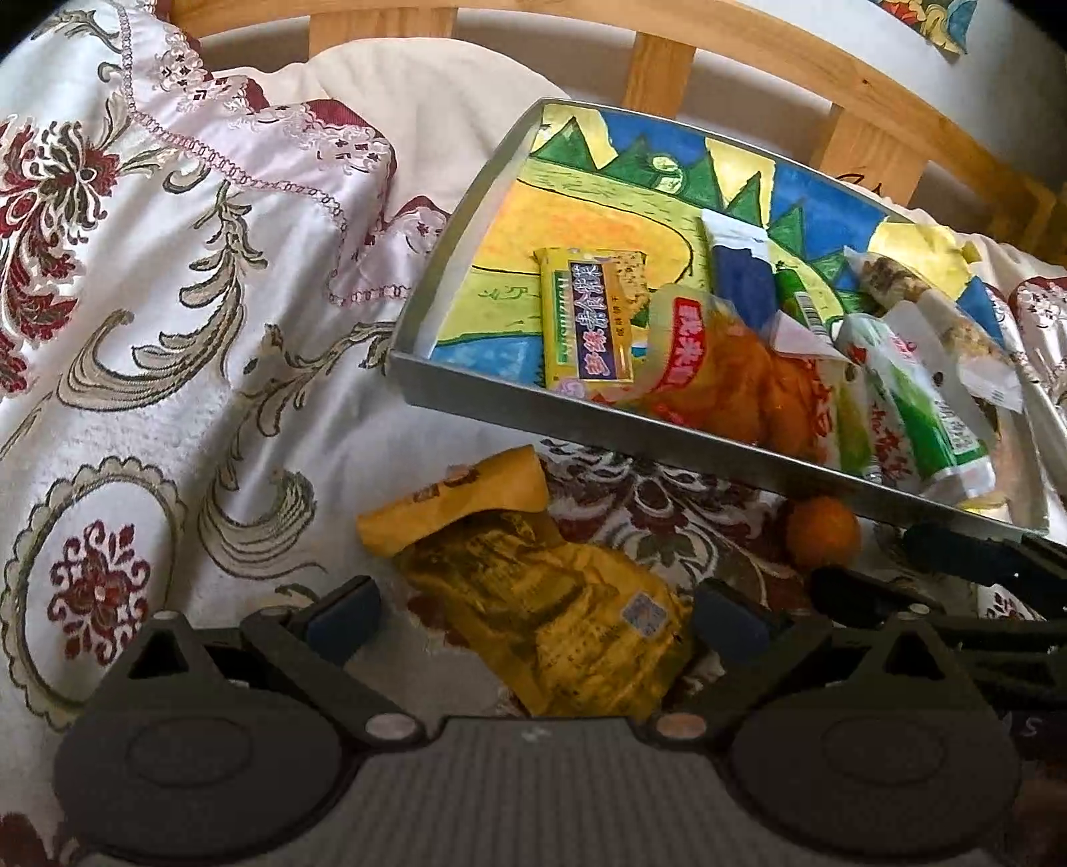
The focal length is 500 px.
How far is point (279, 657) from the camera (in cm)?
7.4
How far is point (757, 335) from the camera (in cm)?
19.3
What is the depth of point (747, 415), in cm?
17.9
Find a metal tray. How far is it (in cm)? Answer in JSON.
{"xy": [427, 383], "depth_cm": 19.0}
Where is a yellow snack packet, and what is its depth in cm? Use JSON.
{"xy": [587, 332], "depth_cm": 21.3}
